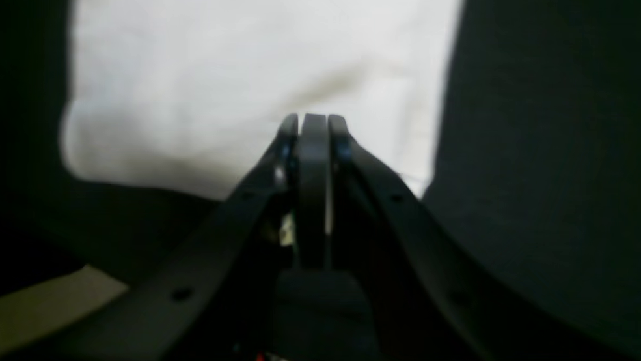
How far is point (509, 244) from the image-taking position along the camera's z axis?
0.599ft

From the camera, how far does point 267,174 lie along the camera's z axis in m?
0.091

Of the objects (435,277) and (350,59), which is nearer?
(435,277)

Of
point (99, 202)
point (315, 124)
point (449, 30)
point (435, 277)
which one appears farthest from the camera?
point (99, 202)

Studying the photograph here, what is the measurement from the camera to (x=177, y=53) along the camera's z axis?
214mm

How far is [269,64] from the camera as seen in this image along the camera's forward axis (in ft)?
0.653

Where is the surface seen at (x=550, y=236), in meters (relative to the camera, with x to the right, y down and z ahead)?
(0.114, 0.027, 0.177)

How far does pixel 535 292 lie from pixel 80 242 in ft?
0.983

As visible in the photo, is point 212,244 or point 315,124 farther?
point 315,124

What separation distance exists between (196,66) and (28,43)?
0.469ft

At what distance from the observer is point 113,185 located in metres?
0.247

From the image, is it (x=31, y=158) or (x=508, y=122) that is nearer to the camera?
(x=508, y=122)

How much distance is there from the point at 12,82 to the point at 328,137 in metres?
0.285

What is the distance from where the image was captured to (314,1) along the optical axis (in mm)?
188

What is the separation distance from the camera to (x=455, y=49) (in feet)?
0.578

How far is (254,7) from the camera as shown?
7.75 inches

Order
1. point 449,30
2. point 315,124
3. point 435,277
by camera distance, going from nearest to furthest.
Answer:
point 435,277, point 315,124, point 449,30

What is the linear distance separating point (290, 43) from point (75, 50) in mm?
156

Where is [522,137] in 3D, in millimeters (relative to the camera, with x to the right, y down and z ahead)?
(99, -21, 174)

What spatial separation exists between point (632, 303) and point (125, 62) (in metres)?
0.310

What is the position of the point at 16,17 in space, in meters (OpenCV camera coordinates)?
(-0.218, -0.117, 0.250)

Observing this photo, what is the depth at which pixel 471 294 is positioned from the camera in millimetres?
58

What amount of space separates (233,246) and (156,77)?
190 mm
